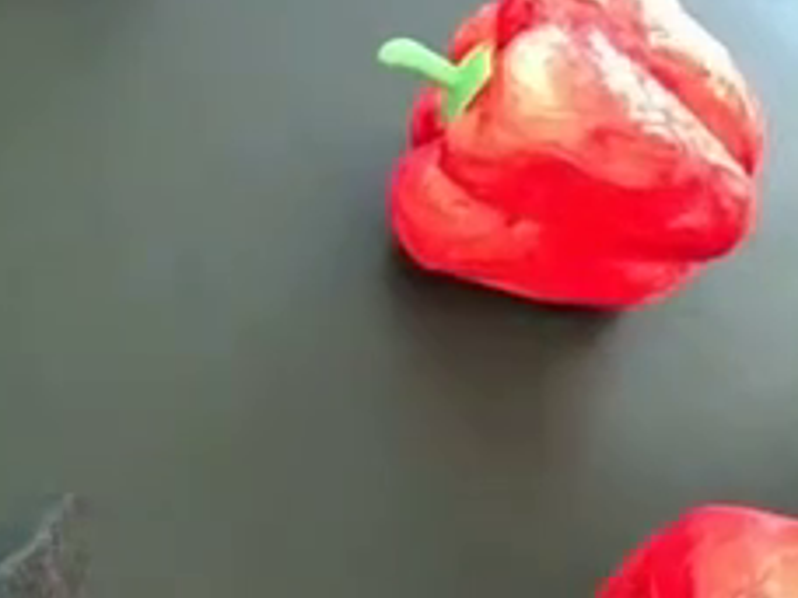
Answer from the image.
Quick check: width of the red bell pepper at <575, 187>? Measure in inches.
3.2
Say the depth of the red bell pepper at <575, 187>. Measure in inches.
9.2
